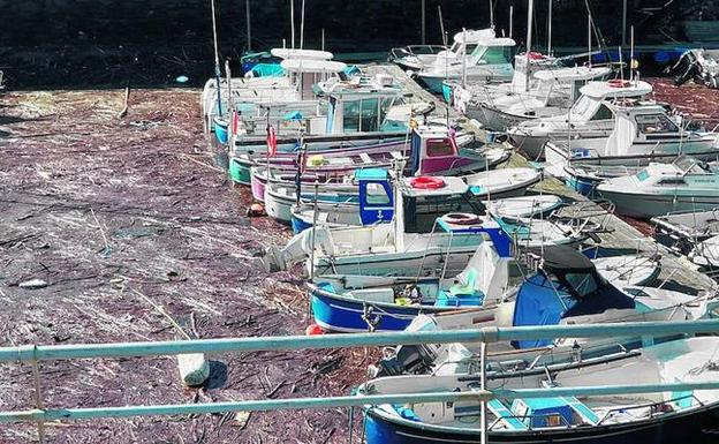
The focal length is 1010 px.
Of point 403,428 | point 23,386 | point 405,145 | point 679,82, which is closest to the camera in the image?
point 403,428

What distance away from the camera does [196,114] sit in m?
26.7

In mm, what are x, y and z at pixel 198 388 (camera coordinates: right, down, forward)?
(-1960, 2023, 12273)

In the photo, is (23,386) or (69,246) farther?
(69,246)

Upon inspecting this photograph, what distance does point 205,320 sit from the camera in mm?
14352

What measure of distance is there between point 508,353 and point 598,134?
10828 millimetres

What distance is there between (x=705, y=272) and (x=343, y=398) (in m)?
11.6

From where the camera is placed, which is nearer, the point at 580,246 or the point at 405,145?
the point at 580,246

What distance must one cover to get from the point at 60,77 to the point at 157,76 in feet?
9.53

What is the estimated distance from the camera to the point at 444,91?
26.6 m

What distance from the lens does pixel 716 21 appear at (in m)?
36.5

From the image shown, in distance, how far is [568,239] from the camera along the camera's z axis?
14633 millimetres

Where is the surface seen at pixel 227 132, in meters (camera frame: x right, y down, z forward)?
(-2.93, -2.00, 22.39)

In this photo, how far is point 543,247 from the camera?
1186 centimetres

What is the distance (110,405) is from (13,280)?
4707 millimetres

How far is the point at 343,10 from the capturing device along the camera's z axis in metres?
35.5

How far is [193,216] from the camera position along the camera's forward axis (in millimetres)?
18922

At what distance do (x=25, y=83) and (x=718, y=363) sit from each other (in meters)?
24.6

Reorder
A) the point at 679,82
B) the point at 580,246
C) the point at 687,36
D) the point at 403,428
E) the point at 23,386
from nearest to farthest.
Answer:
the point at 403,428
the point at 23,386
the point at 580,246
the point at 679,82
the point at 687,36

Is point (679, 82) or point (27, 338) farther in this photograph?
point (679, 82)

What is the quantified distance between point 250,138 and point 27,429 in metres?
10.1

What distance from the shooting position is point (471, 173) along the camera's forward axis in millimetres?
18438

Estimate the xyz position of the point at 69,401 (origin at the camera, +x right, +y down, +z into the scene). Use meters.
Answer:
(-3.41, 2.11, 11.83)
